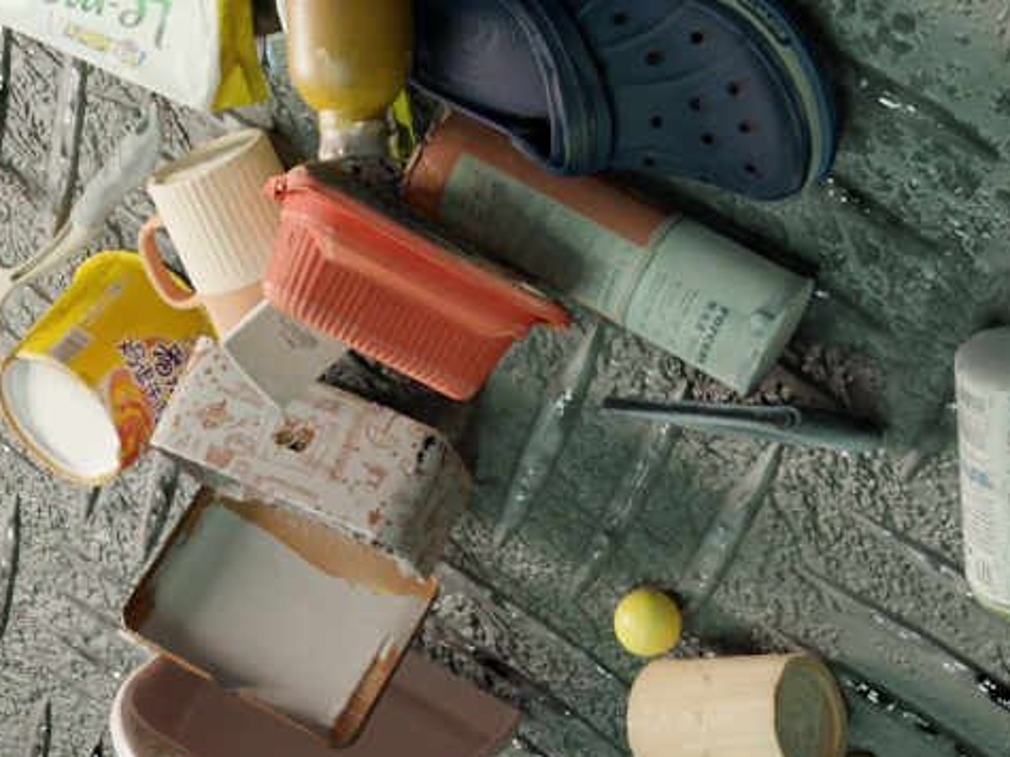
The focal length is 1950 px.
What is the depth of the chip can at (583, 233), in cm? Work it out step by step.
Edge pixels: (412, 158), (788, 345)
Physical size parallel to the image plane: about 22.3 cm
Size in pixels = sqrt((788 - 412)^2 + (345 - 158)^2) = 420 px
Depth = focal length * physical size / size in pixels = 1950 * 22.3 / 420 = 103.5 cm
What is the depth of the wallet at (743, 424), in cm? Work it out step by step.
Edge pixels: (604, 399), (883, 438)
Physical size parallel to the image plane: about 15.0 cm
Size in pixels = sqrt((883 - 604)^2 + (438 - 399)^2) = 282 px
Depth = focal length * physical size / size in pixels = 1950 * 15.0 / 282 = 103.7 cm
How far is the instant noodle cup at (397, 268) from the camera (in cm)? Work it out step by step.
Edge pixels: (284, 173), (567, 327)
Physical size parallel to the image plane: about 17.3 cm
Size in pixels = sqrt((567 - 284)^2 + (327 - 173)^2) = 322 px
Depth = focal length * physical size / size in pixels = 1950 * 17.3 / 322 = 104.8 cm
